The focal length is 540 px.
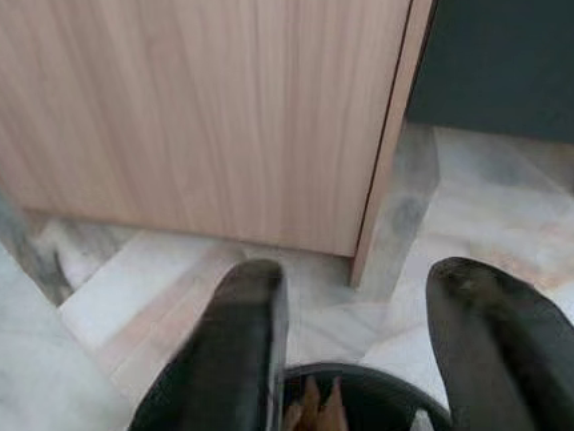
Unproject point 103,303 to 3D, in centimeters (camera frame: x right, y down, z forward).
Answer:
(-29.7, 14.4, 86.0)

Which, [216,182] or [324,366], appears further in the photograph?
[216,182]

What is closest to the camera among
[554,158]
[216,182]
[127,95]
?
[127,95]

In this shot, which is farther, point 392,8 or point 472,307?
point 392,8

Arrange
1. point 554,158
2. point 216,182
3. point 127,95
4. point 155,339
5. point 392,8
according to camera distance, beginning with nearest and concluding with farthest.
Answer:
point 392,8
point 127,95
point 216,182
point 155,339
point 554,158

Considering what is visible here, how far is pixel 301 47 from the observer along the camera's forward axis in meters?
0.53

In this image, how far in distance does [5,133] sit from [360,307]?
569 millimetres

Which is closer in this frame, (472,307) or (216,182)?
(472,307)

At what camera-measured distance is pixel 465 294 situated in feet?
0.27

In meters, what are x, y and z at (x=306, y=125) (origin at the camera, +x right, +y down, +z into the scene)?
(0.022, -0.098, 0.609)

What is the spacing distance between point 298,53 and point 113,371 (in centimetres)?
54.2

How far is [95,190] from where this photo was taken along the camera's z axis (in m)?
0.79

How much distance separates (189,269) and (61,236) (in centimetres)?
23.8

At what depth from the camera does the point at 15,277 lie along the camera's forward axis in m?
0.89

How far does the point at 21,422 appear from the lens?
74.9 centimetres

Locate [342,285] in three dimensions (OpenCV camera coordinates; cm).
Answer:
(9.0, 11.6, 88.1)

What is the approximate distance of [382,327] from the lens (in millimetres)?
839

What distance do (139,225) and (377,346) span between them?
0.42 m

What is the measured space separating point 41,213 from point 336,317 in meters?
0.53

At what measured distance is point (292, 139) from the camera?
2.069 ft

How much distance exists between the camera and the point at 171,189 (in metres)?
0.76

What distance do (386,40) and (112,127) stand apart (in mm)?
349

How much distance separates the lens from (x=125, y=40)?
55.8 cm
